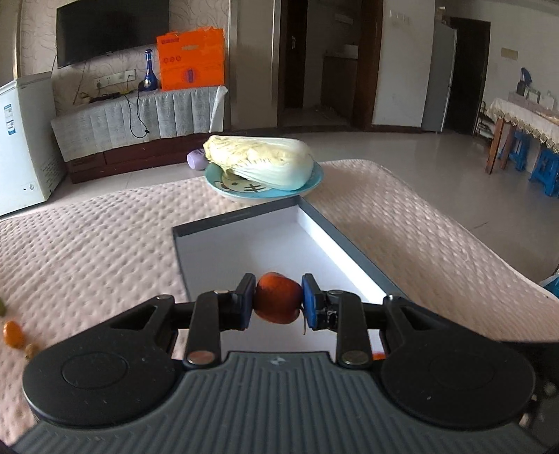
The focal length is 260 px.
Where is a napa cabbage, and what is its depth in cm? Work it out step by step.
Position in the image: (260, 161)
Opposite edges: (258, 182), (260, 137)
Size in pixels = √((260 − 258)² + (182 − 137)²) = 45 px
True size ≈ 7.5 cm
Depth = focal length × true size / size in pixels = 260 × 7.5 / 45 = 43.3 cm
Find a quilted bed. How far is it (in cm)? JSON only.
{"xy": [87, 244], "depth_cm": 31.1}
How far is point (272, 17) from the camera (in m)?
1.581
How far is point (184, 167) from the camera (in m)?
1.605
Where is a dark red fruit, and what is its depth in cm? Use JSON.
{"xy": [278, 297], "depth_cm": 13.4}
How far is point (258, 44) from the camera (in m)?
1.680
